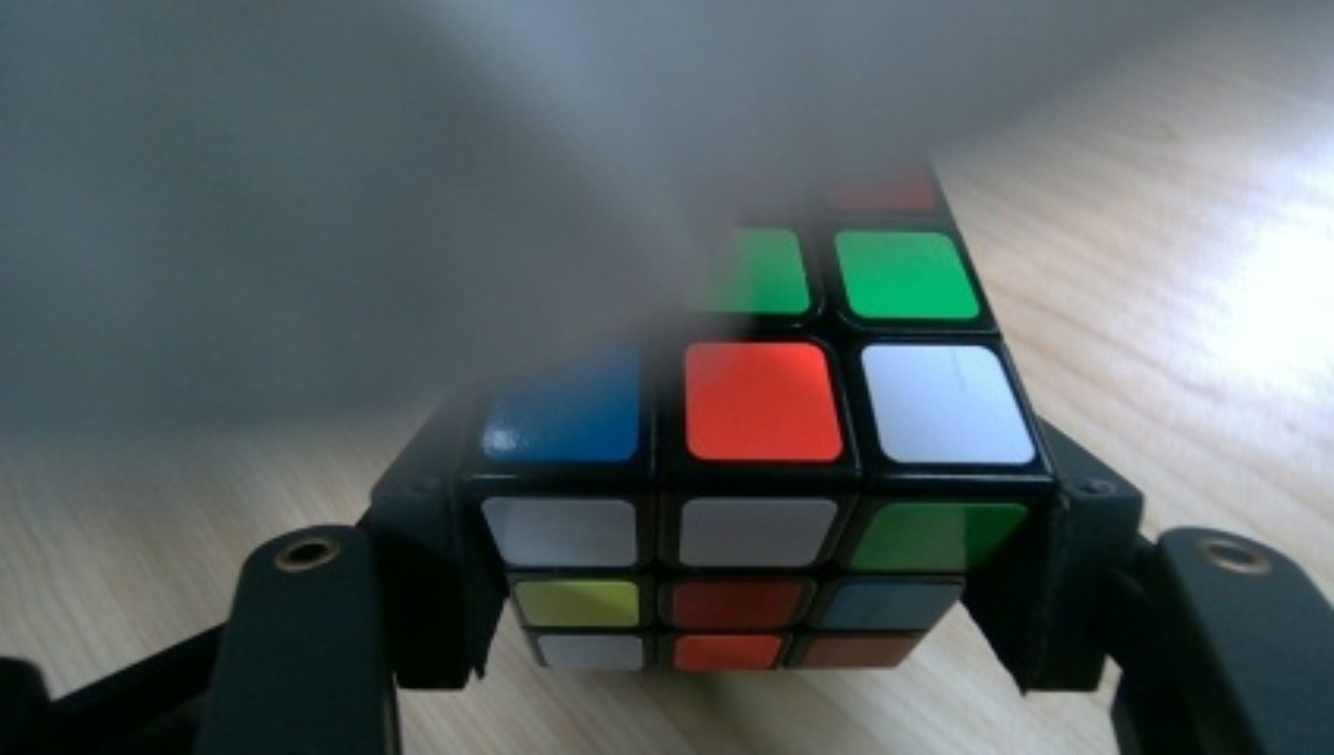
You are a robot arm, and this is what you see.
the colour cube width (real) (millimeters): 61
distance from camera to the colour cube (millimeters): 66
